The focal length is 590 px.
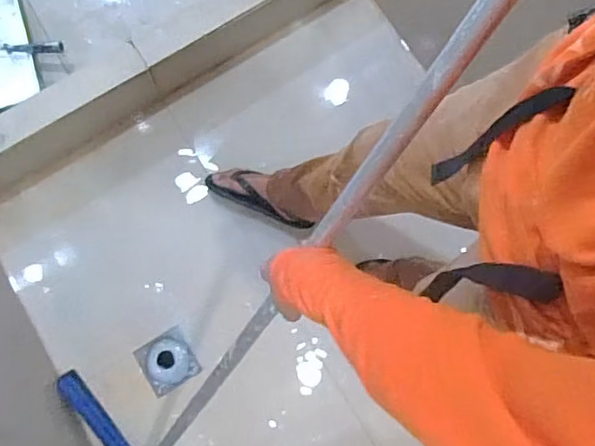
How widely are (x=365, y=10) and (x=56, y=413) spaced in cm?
115.7

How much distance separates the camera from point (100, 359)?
129.2 cm

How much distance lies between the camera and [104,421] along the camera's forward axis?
4.108ft

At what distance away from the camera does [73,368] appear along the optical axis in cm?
127.7

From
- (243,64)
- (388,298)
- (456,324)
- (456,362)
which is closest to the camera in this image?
(456,362)

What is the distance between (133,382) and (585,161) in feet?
3.72

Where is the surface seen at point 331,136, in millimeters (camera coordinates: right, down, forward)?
(82, -213, 1434)

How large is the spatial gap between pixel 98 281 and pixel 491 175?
1.03 meters

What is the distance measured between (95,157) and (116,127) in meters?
0.09

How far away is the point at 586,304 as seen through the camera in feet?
1.25

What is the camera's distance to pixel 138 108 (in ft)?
4.39

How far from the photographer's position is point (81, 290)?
4.303 feet

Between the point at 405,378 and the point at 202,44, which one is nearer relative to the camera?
the point at 405,378

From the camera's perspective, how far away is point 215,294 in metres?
1.35

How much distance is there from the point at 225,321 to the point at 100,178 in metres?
0.44

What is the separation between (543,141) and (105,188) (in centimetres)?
110.1

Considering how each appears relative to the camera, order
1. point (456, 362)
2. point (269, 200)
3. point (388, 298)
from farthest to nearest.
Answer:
point (269, 200) → point (388, 298) → point (456, 362)

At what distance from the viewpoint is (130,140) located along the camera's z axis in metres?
1.37

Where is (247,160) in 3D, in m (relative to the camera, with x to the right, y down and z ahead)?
(-0.121, -0.150, 1.406)

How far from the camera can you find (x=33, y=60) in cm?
133.2

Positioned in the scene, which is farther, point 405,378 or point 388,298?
point 388,298

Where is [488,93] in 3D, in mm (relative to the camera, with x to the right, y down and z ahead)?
(202, -139, 635)

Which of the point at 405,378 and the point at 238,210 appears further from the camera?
the point at 238,210
